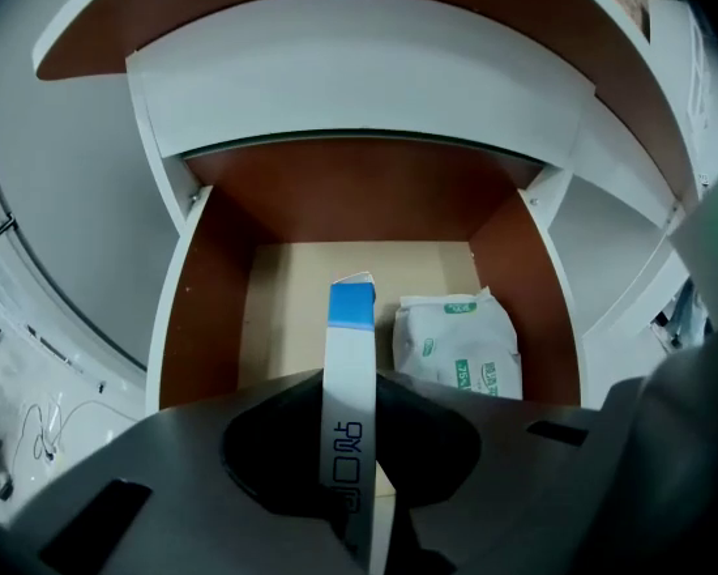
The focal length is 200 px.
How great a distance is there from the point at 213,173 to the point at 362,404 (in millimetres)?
173

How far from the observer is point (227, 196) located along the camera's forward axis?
0.130 metres

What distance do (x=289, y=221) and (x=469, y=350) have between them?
183 mm

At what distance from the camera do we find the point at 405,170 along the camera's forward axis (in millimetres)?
125

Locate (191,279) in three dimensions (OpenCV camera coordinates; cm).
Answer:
(-11.3, -0.4, 10.7)

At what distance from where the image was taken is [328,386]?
3.25 inches

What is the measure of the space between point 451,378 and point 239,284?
199mm

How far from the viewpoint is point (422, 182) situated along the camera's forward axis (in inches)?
5.37

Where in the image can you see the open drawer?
(193, 322)

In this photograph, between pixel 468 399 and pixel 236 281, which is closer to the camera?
pixel 468 399

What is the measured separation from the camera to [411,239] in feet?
0.681

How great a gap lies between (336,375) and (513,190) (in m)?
0.201

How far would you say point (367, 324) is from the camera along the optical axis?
0.094 m

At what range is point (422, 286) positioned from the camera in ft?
0.628

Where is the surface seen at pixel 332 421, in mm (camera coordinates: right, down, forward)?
(-11, 59, 78)

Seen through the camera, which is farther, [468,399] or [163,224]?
[163,224]

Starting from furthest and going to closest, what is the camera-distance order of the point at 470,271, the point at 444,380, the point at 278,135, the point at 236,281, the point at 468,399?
the point at 470,271
the point at 236,281
the point at 444,380
the point at 278,135
the point at 468,399

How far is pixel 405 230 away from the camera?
0.633 ft
